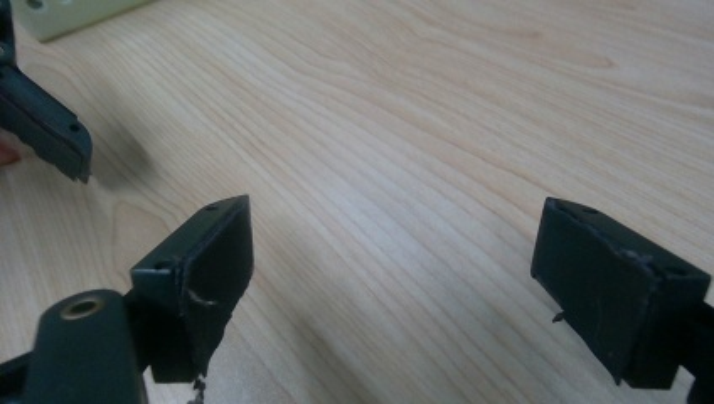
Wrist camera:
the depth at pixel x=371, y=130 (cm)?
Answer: 16.9 cm
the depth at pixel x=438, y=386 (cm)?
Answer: 10.4 cm
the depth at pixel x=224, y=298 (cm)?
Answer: 7.6 cm
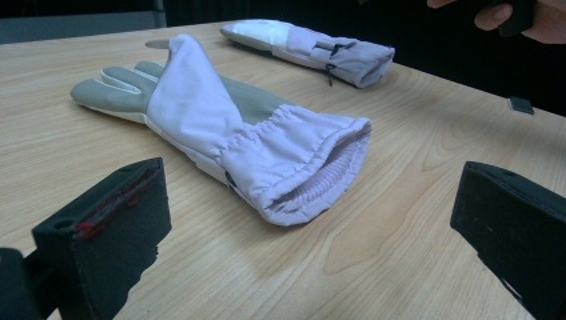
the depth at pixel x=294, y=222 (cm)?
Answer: 16.1 cm
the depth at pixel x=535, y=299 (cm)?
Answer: 6.3 cm
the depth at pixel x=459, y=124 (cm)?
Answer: 29.5 cm
